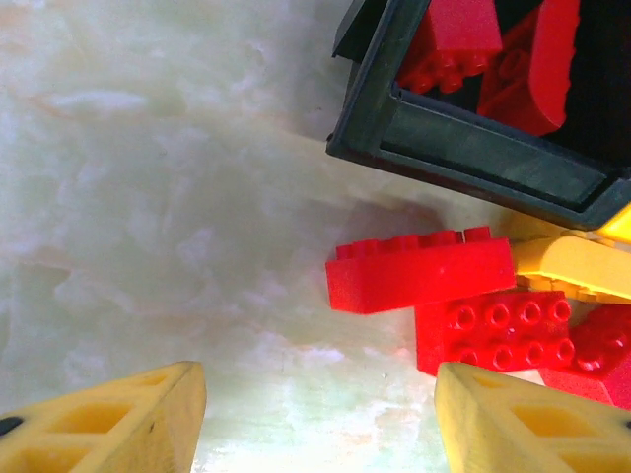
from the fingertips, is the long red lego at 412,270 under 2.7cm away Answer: Nope.
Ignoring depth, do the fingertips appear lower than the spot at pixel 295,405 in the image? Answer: Nope.
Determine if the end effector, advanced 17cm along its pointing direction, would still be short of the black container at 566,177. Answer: Nope.
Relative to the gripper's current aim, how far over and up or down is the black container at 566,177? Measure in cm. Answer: Right by 9.3cm / up by 2.1cm.
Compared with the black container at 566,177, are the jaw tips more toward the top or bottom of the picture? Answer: Bottom.
